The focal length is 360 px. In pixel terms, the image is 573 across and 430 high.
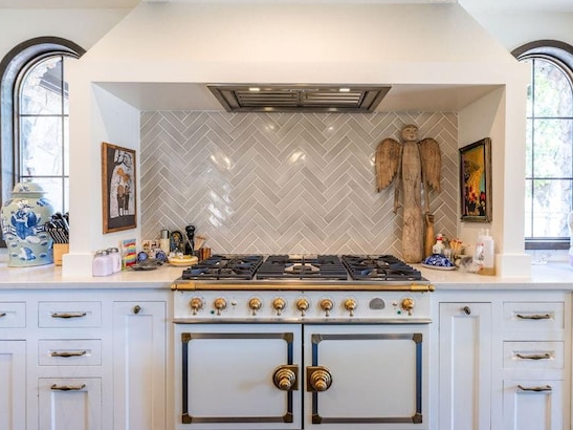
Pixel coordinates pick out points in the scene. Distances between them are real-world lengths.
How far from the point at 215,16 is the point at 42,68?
147 cm

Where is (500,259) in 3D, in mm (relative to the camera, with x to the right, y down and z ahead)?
(1144, 238, 1876)

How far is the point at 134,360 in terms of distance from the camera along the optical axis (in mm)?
1836

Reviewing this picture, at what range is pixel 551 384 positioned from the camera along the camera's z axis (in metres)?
1.72

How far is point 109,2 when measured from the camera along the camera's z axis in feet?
7.97

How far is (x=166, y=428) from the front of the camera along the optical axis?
1848mm

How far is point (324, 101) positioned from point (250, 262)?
43.0 inches

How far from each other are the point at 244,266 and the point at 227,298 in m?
0.26

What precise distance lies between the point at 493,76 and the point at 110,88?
2.12 metres

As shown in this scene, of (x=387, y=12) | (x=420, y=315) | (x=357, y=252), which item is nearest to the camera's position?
(x=420, y=315)

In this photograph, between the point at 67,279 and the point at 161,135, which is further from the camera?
the point at 161,135

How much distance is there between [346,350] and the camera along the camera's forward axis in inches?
68.2

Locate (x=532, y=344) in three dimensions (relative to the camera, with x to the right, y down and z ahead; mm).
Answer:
(1215, 638, 1724)

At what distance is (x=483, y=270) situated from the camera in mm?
1920

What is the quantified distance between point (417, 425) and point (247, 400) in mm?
828

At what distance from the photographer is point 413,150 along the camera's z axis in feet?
7.84

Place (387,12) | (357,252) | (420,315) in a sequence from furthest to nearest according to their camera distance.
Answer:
(357,252), (387,12), (420,315)

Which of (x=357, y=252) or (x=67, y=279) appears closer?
(x=67, y=279)

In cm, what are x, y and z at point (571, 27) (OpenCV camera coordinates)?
(197, -129, 238)

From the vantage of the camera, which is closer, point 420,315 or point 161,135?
point 420,315

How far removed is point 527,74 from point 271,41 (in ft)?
4.56

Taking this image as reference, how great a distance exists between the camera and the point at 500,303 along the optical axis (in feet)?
5.67

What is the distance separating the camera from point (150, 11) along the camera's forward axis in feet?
6.83
